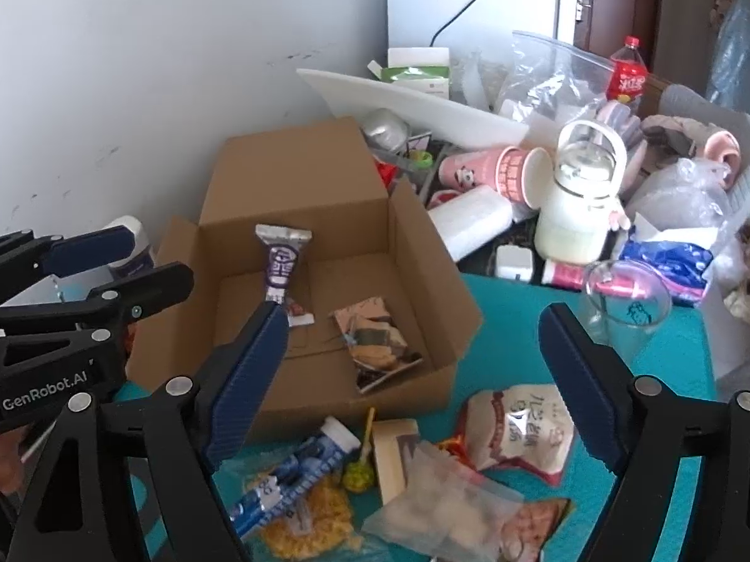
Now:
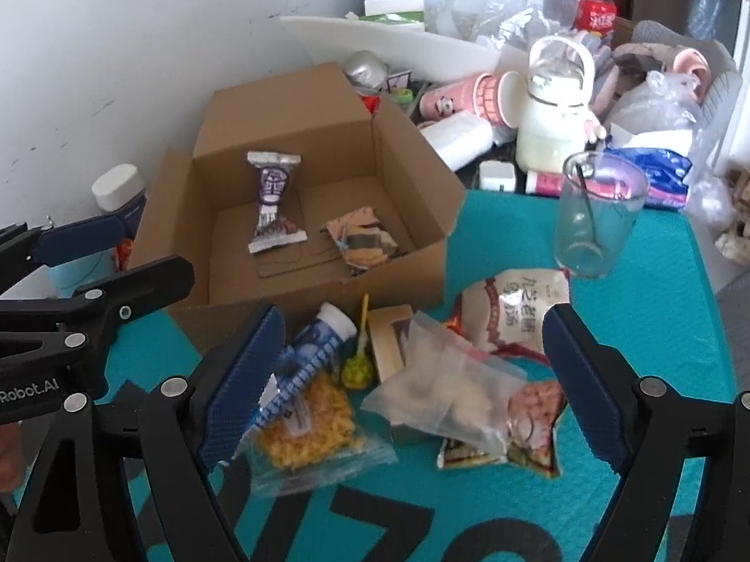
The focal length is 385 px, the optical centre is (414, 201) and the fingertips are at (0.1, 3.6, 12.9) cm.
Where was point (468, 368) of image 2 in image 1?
[468, 495]
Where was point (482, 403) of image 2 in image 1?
[478, 528]
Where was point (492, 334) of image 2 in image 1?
[494, 450]
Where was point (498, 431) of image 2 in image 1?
[490, 552]
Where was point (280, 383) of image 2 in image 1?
[283, 491]
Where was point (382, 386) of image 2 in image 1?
[383, 508]
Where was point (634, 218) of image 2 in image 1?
[650, 335]
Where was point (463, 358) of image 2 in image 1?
[464, 486]
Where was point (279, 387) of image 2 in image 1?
[282, 494]
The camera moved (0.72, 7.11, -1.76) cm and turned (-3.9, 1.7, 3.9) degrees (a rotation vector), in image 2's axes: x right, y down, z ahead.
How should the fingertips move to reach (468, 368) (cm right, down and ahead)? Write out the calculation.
In image 1: (468, 495)
Lens distortion: too large to triangulate
Depth by eye ≈ 22.5 cm
Right of the camera ≈ 3.4 cm
Down from the camera ≈ 10.5 cm
From the fingertips = (right, down, depth) - fingertips = (3.4, 10.5, 22.5) - (0.1, 3.6, 12.9) = (3.3, 6.9, 9.6) cm
Between the fingers? no
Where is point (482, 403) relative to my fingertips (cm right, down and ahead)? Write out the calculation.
In image 1: (478, 528)
Lens distortion: too large to triangulate
Depth by eye ≈ 20.1 cm
Right of the camera ≈ 4.0 cm
Down from the camera ≈ 11.8 cm
From the fingertips = (right, down, depth) - fingertips = (4.0, 11.8, 20.1) - (0.1, 3.6, 12.9) = (3.9, 8.2, 7.2) cm
Between the fingers? no
